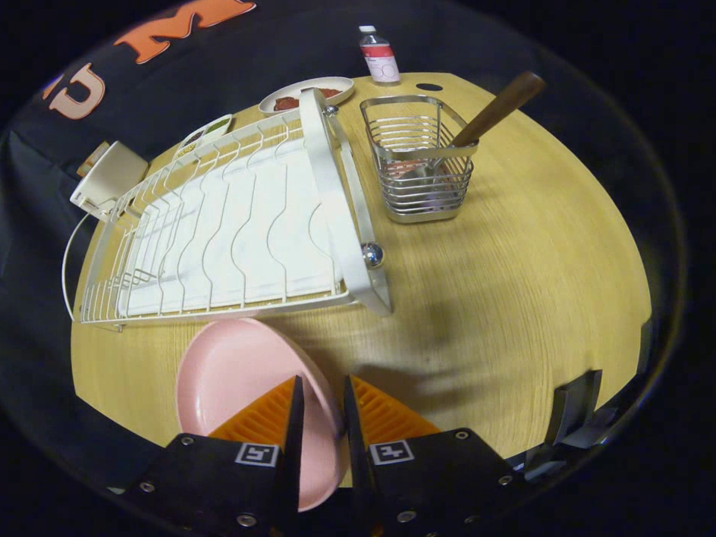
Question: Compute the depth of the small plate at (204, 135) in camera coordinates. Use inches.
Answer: 15.1 inches

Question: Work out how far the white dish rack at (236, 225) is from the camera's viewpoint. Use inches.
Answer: 10.0 inches

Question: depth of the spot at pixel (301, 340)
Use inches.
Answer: 7.6 inches

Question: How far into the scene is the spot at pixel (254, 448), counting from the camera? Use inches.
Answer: 2.2 inches

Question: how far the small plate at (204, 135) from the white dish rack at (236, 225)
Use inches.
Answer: 14.0 inches

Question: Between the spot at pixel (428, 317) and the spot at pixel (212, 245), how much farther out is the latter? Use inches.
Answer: 2.6 inches

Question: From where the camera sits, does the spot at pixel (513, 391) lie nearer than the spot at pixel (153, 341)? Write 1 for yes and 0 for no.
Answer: 1

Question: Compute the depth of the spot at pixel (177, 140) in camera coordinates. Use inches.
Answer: 20.3 inches

